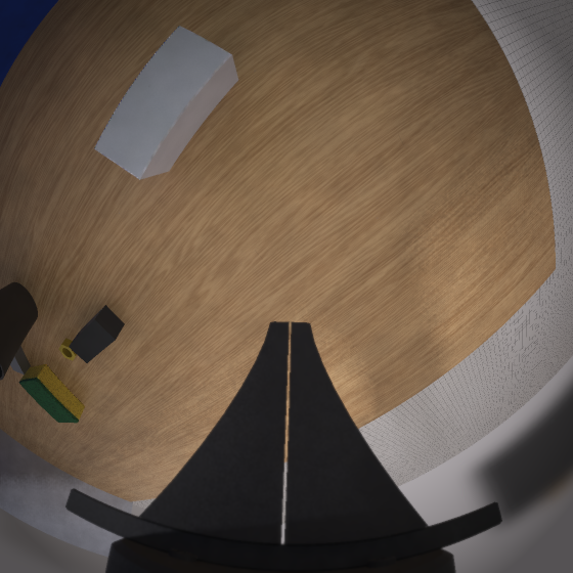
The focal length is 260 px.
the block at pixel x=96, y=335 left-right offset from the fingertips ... 21 cm left
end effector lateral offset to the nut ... 30 cm left
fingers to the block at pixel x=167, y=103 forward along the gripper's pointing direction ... 8 cm
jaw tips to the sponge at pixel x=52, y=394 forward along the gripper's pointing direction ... 5 cm
